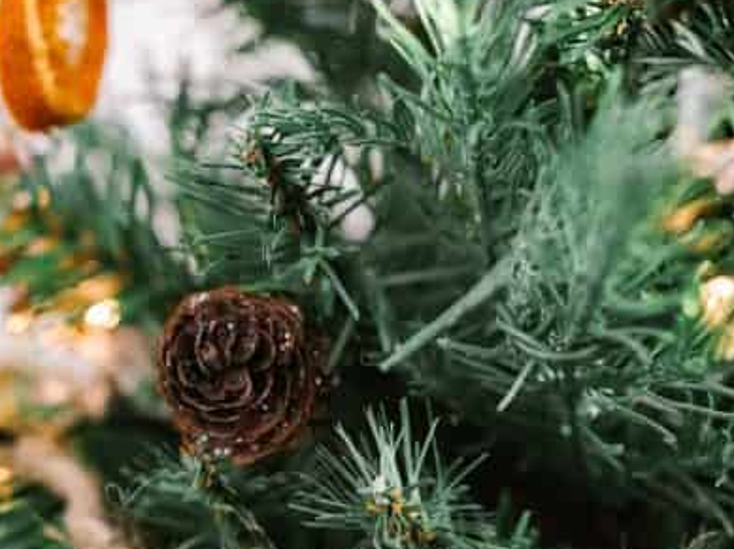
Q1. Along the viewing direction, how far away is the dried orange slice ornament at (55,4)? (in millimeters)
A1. 598

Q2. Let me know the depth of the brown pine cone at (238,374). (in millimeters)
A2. 567

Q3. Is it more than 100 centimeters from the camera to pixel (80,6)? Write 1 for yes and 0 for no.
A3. 0

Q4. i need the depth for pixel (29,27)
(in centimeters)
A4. 59.4

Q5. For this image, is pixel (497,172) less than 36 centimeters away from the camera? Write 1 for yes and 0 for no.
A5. 0

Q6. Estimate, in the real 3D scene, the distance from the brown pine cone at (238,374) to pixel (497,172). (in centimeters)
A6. 8.0

